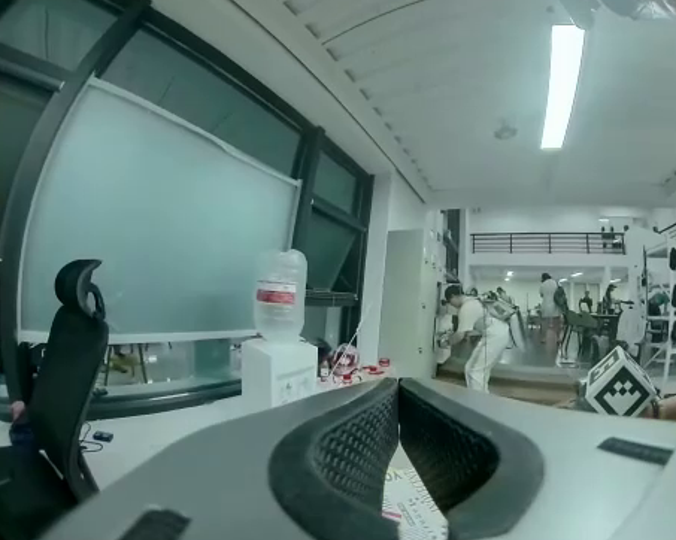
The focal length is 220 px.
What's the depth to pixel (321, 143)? 6.3 feet.
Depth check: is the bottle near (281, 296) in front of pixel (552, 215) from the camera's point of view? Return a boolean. True
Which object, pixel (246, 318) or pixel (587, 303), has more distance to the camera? Pixel (587, 303).
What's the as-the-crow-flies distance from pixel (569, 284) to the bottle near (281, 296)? 27.9 feet.
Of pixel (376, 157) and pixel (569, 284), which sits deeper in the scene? Pixel (569, 284).
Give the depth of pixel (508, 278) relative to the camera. 19.6 feet.
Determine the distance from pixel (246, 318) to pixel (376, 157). 6.4 feet.
